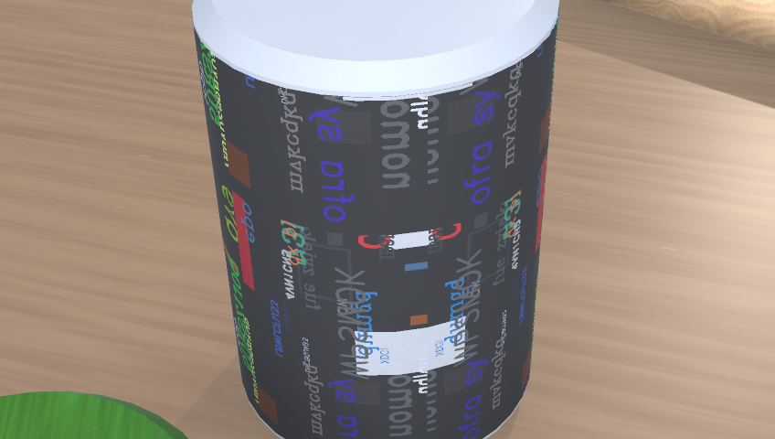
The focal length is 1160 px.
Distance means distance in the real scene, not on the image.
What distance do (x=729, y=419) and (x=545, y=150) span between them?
90 millimetres

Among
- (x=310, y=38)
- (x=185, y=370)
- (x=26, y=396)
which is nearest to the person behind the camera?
(x=310, y=38)

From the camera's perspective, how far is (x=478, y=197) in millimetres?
227

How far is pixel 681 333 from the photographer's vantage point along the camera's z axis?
12.12 inches

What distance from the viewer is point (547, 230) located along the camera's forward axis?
0.343m

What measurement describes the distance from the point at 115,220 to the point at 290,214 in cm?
13.9

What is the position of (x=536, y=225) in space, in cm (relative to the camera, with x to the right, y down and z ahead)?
(3.3, 0.1, 25.3)

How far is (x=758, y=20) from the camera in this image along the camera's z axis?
0.409 m

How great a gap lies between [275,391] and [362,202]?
6.6cm

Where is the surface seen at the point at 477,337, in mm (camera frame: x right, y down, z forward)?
(20, 25, 251)

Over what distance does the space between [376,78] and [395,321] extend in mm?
57

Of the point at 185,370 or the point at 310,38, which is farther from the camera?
the point at 185,370

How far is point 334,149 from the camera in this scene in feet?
0.702

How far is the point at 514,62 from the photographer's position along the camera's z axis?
0.702 feet

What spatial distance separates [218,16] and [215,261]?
4.96 inches

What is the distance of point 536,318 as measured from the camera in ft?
1.028

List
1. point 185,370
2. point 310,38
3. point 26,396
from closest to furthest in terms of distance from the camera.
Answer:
point 310,38, point 26,396, point 185,370

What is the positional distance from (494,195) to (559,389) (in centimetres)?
8.2

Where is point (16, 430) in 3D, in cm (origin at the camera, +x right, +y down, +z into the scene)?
(-7.6, 4.3, 23.9)

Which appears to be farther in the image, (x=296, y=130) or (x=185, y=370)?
(x=185, y=370)

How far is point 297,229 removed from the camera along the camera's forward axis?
0.752 ft

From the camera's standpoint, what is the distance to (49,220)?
352 mm
